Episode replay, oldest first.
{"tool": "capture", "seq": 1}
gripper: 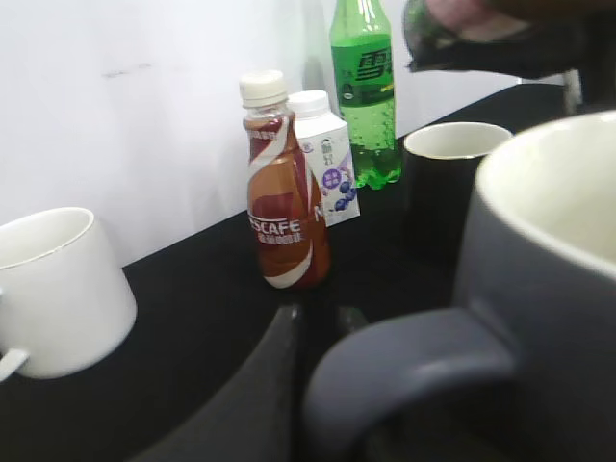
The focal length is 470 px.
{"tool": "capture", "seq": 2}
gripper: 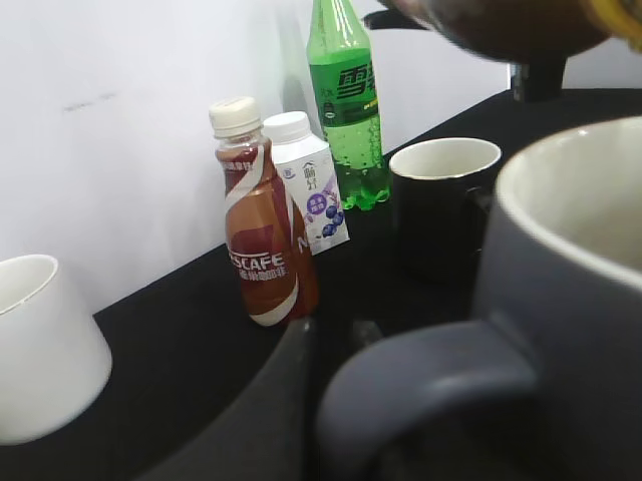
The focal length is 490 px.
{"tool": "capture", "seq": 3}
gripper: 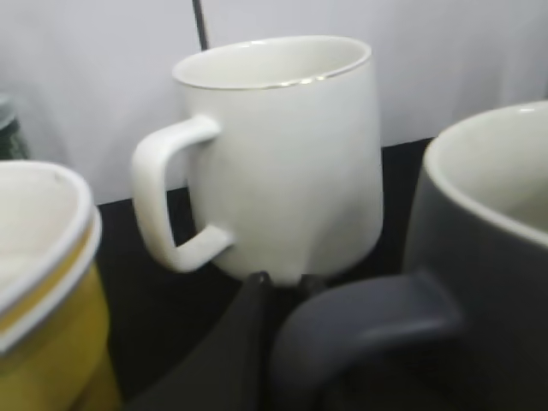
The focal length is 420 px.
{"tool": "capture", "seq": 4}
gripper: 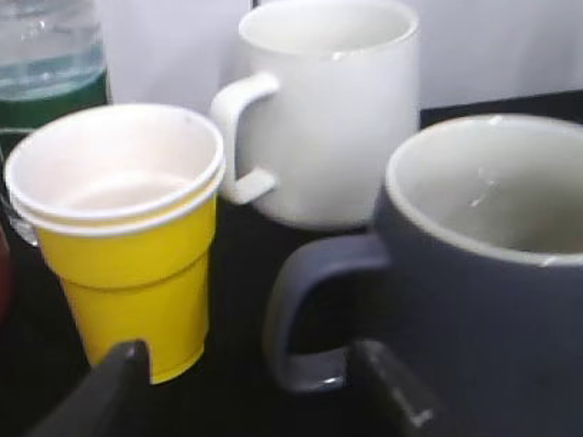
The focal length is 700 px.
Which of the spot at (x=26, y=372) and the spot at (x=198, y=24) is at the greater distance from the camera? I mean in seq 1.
The spot at (x=198, y=24).
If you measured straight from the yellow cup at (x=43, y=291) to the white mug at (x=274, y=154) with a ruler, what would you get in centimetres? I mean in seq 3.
Best guess: 9.2 centimeters.
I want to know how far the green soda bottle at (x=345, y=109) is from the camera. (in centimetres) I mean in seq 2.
Approximately 45.8 centimeters.
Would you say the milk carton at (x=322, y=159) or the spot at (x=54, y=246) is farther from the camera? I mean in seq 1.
My answer is the milk carton at (x=322, y=159).
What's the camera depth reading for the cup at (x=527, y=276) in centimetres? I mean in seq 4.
19.3 centimeters, roughly.
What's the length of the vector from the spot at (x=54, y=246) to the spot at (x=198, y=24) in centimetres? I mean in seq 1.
Best guess: 22.7 centimeters.
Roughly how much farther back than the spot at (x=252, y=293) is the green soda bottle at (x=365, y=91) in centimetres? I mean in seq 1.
Around 9.4 centimeters deeper.
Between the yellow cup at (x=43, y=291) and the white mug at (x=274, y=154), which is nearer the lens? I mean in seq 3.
Closer: the yellow cup
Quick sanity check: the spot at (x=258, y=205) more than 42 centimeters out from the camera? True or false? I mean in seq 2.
false
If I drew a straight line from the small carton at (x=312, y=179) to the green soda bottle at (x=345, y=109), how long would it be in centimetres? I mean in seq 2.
About 8.8 centimeters, straight-line.
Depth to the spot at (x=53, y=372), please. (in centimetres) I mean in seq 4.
Roughly 26.7 centimeters from the viewpoint.
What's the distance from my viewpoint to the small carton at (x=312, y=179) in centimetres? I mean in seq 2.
41.3 centimeters from the camera.
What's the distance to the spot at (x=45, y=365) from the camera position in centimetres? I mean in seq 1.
Depth: 31.3 centimeters.
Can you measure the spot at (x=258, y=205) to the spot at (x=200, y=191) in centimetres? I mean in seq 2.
Around 16.7 centimeters, point to point.
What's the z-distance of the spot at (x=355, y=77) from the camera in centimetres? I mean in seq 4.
About 30.3 centimeters from the camera.
